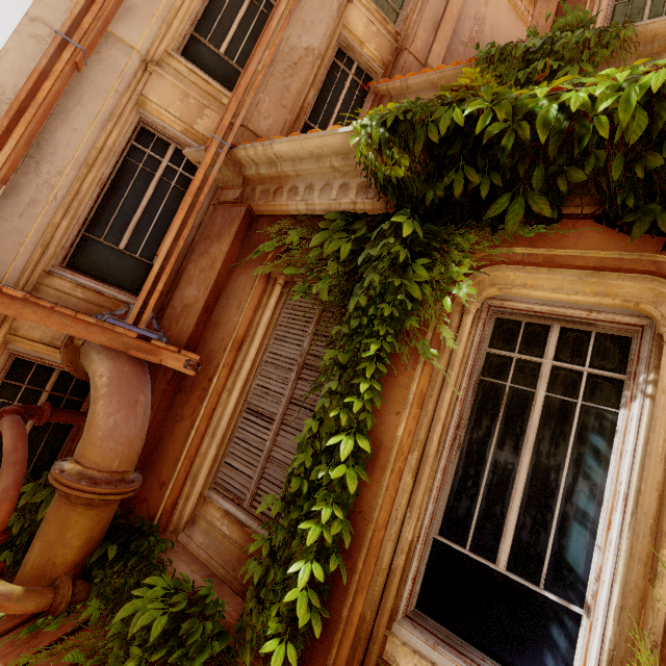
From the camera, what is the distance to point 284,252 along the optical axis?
4.04m

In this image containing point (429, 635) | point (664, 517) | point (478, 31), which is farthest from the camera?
point (478, 31)

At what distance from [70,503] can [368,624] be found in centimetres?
262

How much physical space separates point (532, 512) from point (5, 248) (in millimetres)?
6256

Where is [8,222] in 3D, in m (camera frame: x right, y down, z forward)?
(-4.04, -1.38, 4.15)

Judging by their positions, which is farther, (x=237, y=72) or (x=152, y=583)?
(x=237, y=72)

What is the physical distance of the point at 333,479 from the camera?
263 centimetres

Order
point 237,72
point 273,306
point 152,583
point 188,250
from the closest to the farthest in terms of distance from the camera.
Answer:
1. point 152,583
2. point 273,306
3. point 188,250
4. point 237,72

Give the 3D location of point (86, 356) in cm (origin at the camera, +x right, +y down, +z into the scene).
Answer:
(-256, 24, 346)

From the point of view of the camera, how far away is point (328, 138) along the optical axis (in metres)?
3.39

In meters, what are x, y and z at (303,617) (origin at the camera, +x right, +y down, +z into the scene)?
(-0.21, 2.00, 2.35)

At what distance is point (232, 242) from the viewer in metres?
4.21

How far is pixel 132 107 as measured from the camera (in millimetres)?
4922

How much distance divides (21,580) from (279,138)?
15.6 ft

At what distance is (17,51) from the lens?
161 inches

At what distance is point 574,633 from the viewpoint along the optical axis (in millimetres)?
2164

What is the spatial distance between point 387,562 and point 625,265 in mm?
2751

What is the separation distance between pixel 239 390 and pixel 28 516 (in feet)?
8.81

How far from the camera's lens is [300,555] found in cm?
248

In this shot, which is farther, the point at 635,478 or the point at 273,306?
the point at 273,306

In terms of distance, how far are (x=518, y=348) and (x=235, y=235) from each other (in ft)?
11.2

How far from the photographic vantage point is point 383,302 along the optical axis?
9.74ft

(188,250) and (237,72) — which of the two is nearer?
(188,250)
